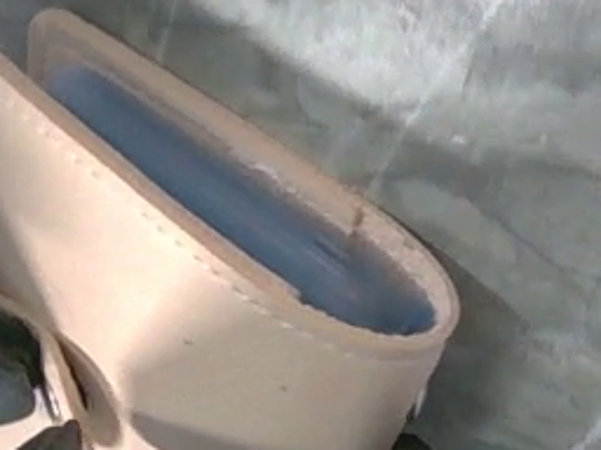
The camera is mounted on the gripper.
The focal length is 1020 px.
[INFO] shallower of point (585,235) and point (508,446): Point (585,235).
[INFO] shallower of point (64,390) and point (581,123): Point (581,123).
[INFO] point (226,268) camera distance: 12.4 centimetres.
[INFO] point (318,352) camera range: 12.3 centimetres.
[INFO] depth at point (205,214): 13.7 centimetres.
